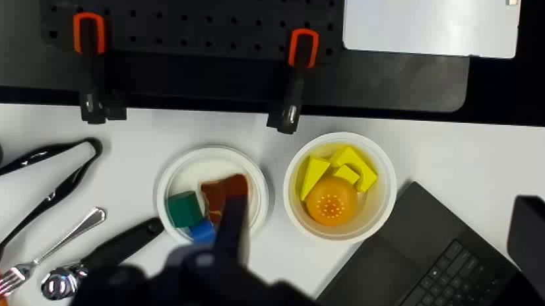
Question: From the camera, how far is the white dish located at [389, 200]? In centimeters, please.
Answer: Roughly 64 centimeters.

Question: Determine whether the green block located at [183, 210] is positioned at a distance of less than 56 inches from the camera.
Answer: Yes.

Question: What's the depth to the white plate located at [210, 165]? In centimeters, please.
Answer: Roughly 67 centimeters.

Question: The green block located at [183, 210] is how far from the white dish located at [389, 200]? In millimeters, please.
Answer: Roughly 275 millimeters.

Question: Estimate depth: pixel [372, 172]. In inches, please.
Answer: Roughly 26 inches.

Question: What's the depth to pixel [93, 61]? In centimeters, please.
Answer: Roughly 57 centimeters.

